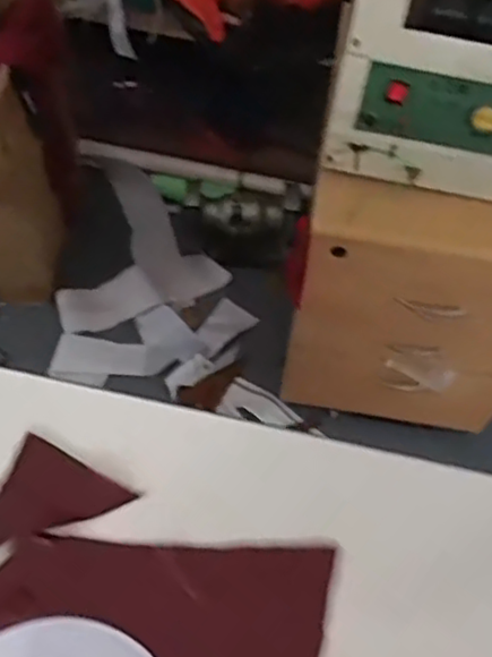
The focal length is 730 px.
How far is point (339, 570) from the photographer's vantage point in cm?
46.0

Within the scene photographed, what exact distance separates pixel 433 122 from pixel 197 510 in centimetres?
71.1

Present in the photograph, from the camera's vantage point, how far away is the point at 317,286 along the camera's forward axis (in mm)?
1165

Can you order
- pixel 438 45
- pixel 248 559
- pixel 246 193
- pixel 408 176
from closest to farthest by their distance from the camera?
pixel 248 559, pixel 438 45, pixel 408 176, pixel 246 193

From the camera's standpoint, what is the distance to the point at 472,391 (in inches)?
52.08

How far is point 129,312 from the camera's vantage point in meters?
1.61

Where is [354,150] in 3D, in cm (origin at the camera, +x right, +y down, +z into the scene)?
(15.0, -24.4, 103.6)

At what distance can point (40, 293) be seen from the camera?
5.184ft

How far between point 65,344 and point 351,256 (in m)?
0.72

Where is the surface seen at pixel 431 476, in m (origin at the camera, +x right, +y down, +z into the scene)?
(0.127, 0.101, 0.493)

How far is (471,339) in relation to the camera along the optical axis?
3.976 feet

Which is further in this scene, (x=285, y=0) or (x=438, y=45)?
(x=285, y=0)

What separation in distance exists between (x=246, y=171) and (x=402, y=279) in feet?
2.67

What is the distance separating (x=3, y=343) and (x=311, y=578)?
1.23 meters

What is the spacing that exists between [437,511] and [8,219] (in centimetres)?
115.9

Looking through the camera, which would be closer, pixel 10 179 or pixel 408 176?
pixel 408 176

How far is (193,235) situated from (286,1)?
515 mm

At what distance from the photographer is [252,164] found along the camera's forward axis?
6.016 ft

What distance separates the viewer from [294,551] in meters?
0.46

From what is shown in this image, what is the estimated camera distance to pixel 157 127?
183.7 centimetres

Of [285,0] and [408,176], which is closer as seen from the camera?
[408,176]

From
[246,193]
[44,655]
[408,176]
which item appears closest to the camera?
[44,655]

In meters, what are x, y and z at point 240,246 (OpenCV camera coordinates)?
(-0.013, -0.183, 1.676)
